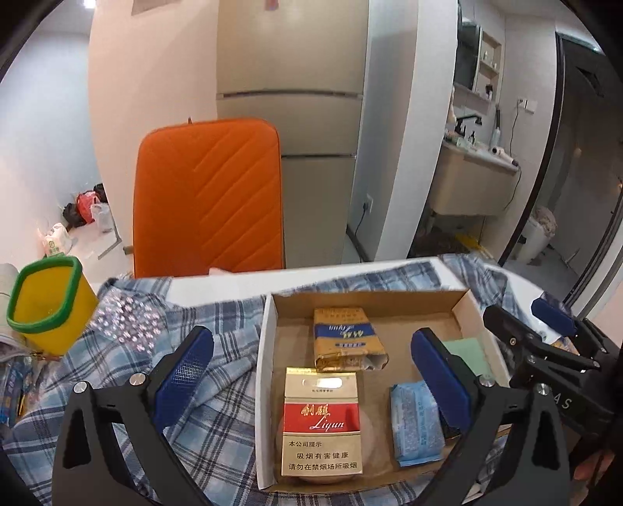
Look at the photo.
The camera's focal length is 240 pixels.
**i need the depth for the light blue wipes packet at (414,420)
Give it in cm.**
15.6 cm

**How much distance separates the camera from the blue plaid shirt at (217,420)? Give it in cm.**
17.0 cm

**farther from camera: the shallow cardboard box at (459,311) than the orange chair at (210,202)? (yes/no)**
No

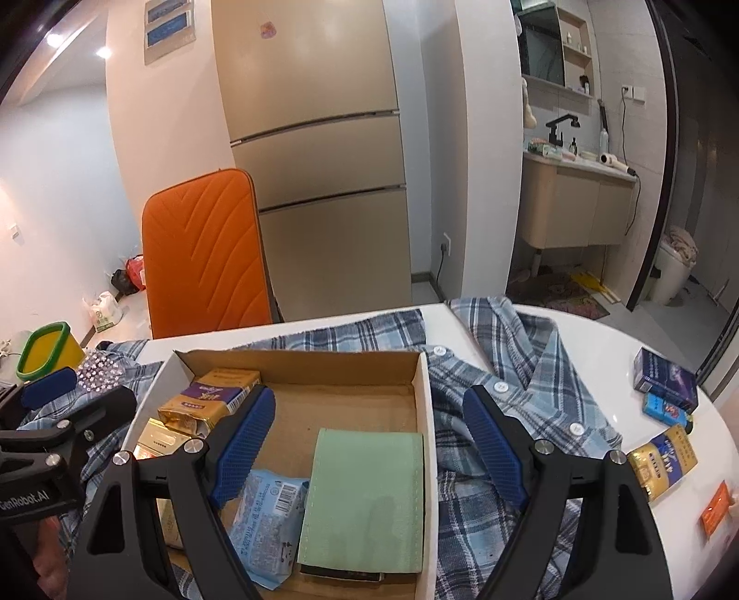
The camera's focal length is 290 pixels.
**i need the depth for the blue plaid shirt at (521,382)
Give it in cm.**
22.0 cm

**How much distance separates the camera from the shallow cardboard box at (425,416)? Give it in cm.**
17.2 cm

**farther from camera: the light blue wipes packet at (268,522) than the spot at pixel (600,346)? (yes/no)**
No

